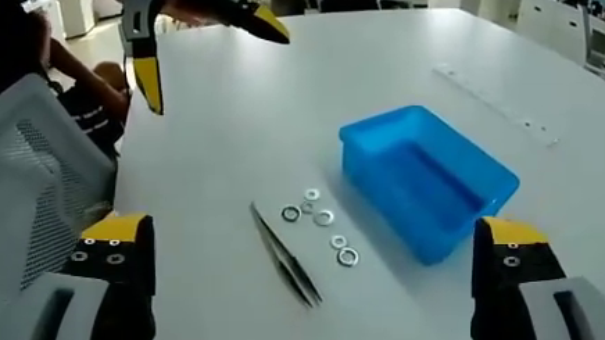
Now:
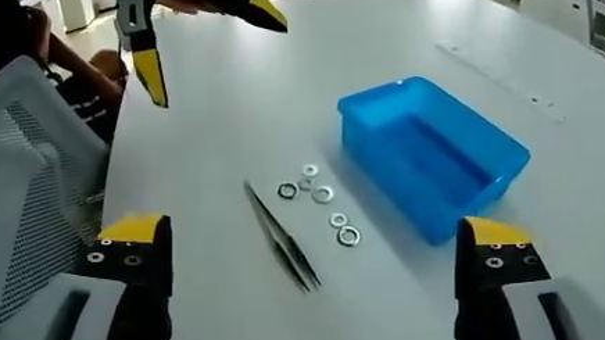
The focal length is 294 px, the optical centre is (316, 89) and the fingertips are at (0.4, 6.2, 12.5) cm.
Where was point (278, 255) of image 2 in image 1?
[282, 274]
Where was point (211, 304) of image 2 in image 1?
[218, 319]
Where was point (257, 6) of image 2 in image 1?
[261, 18]
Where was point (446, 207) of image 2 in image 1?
[439, 231]
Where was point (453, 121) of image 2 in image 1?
[448, 148]
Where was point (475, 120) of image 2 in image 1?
[469, 148]
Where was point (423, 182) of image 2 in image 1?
[419, 207]
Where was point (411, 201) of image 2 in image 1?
[407, 225]
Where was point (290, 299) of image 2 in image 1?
[293, 315]
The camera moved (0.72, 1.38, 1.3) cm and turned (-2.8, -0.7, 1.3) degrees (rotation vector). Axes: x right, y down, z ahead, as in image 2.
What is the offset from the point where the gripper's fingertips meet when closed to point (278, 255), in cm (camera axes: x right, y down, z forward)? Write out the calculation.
In image 1: (282, 274)
Lens distortion: noticeable, but triangulation still works here
Corrected for the turn = (282, 274) rotated by (2.8, 0.7, -1.3) degrees = (290, 255)
Shift in x = 290 - 278 = 12 px
Pixels from centre = 290 - 316 = -26 px
Depth = (focal length * move right - pixels from centre * move ahead) / shift = (294 * 0.72 - (-26) * 1.3) / 12 = (211.68 - (-33.8)) / 12 = 245.48 / 12 = 20.5 cm
Right of the camera ~ -3.0 cm
Down from the camera ~ 13.2 cm
From the fingertips = (right, down, depth) - fingertips = (-3.0, 13.2, 20.5) - (0.4, 6.2, 12.5) = (-3.4, 7.0, 8.0) cm
Between the fingers? no
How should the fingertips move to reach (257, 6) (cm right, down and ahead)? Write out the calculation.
In image 1: (261, 18)
Lens distortion: too large to triangulate
Depth ~ 27.2 cm
Right of the camera ~ -5.7 cm
Down from the camera ~ -8.0 cm
From the fingertips = (right, down, depth) - fingertips = (-5.7, -8.0, 27.2) - (0.4, 6.2, 12.5) = (-6.1, -14.2, 14.7) cm
Between the fingers? no
